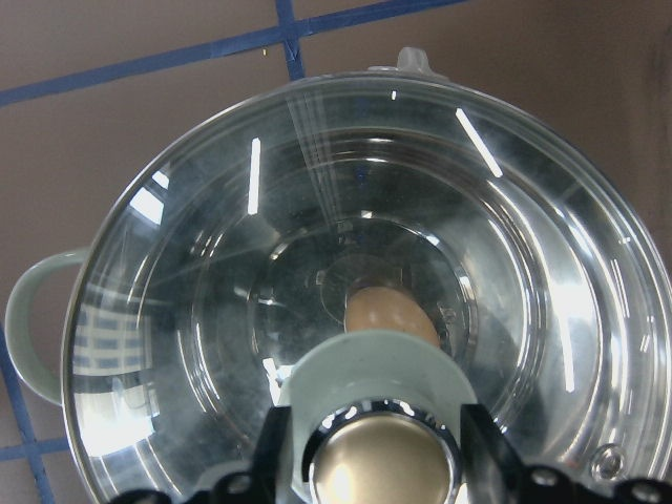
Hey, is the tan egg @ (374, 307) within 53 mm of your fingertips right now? no
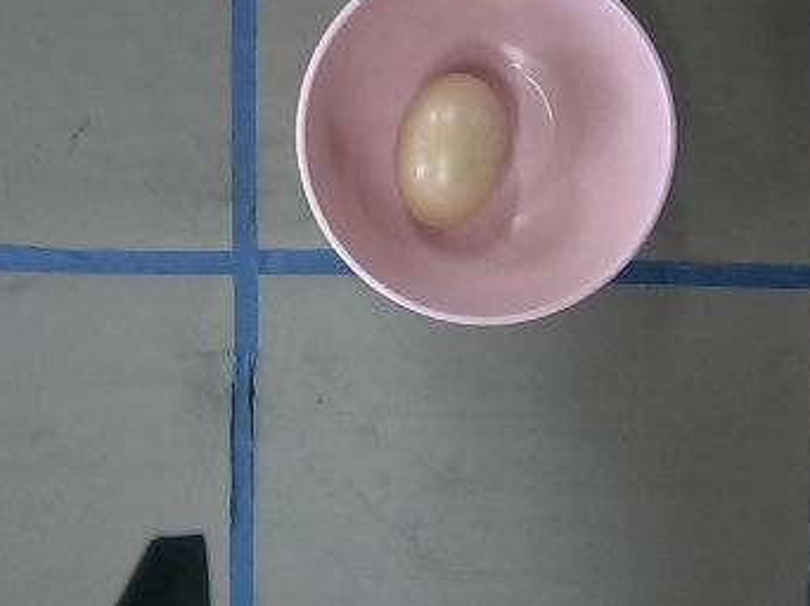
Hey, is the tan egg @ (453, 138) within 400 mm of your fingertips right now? yes
